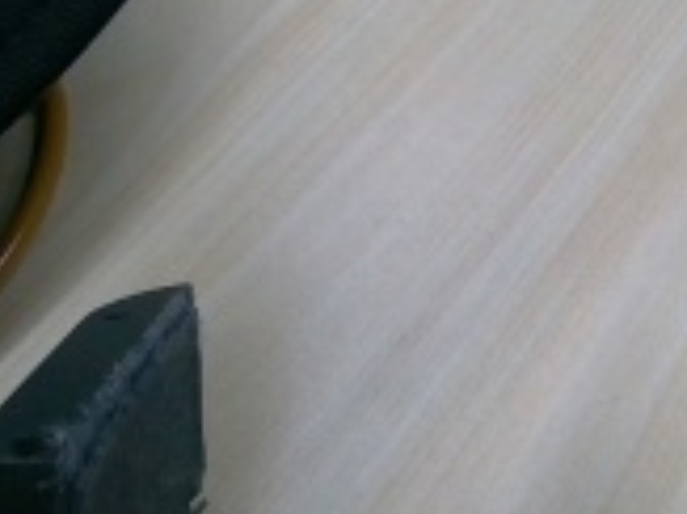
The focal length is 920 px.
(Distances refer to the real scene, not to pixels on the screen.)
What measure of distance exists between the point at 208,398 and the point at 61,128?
72 millimetres

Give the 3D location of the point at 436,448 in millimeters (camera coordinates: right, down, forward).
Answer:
(16, 33, 153)

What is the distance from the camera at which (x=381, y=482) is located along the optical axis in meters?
0.15

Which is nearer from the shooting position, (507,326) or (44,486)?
(44,486)

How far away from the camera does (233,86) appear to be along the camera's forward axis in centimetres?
20.9

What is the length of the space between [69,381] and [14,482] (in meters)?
0.01

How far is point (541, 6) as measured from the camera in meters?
0.23

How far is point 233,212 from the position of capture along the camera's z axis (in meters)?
0.19

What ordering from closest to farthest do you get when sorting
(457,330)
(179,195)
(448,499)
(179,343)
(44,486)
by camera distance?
1. (44,486)
2. (179,343)
3. (448,499)
4. (457,330)
5. (179,195)

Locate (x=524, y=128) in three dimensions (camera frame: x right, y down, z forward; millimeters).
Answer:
(40, -28, 200)

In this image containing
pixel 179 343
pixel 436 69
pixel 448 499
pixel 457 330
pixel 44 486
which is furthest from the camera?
pixel 436 69

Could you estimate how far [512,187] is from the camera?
0.19 metres

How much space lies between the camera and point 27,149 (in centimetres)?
19.8

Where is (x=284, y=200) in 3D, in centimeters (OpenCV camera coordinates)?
(-1.2, -1.1, 18.9)

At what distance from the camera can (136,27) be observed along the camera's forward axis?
223 mm

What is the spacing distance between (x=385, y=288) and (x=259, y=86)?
63 mm

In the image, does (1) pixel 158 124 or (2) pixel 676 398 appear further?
(1) pixel 158 124

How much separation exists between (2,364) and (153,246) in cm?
3.5

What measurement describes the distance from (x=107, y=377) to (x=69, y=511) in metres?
0.01

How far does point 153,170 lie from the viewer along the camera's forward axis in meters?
0.19

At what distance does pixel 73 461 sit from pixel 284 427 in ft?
0.29

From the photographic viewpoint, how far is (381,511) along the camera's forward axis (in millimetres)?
147

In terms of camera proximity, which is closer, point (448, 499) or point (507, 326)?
point (448, 499)
